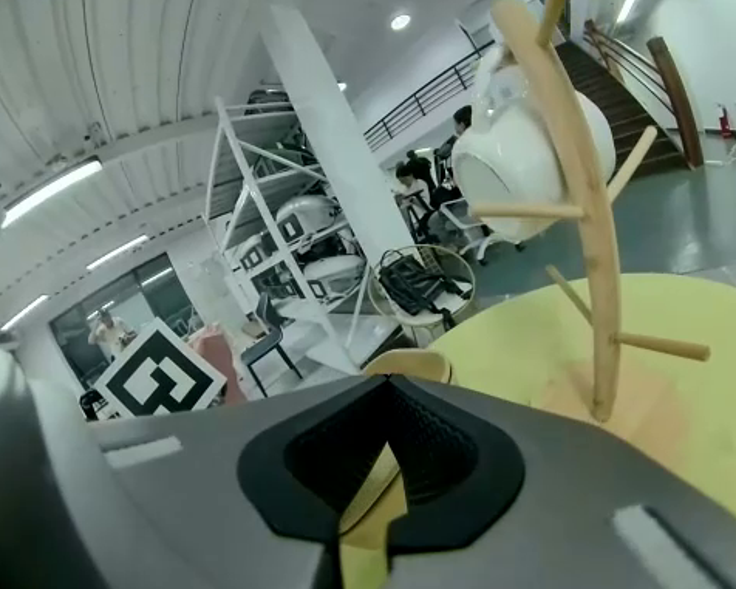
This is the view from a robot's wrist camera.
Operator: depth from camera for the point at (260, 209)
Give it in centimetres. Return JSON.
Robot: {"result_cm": 113.0}
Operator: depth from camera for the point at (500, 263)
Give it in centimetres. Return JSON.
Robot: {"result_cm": 146.3}
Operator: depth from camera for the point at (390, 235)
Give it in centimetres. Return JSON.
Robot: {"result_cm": 137.7}
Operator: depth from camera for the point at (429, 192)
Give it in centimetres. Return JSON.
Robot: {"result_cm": 236.4}
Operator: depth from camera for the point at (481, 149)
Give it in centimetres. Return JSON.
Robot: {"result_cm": 11.6}
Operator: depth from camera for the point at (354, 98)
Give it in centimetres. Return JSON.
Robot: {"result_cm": 572.4}
